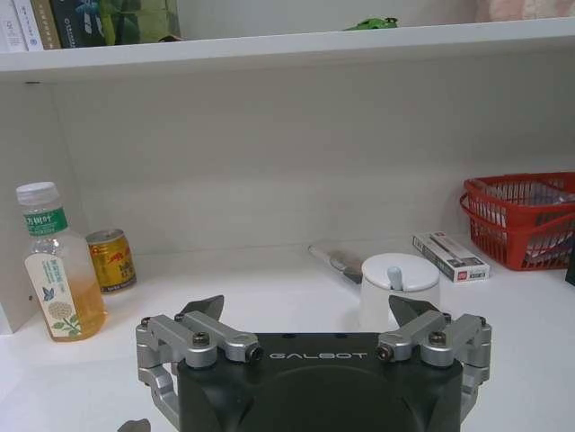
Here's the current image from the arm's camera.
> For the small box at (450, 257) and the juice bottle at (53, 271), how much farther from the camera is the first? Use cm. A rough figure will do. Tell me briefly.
Roughly 15 cm farther from the camera.
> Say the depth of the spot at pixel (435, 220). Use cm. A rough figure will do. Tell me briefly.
About 71 cm from the camera.
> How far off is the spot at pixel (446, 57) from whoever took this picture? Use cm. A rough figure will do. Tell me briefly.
That's 57 cm.
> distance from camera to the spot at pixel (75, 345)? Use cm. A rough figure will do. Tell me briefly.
Maybe 46 cm.
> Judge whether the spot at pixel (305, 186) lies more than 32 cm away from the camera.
Yes
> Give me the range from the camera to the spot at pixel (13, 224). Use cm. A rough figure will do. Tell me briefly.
Its depth is about 50 cm.
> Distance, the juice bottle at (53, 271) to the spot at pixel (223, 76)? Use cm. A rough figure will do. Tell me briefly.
That's roughly 40 cm.
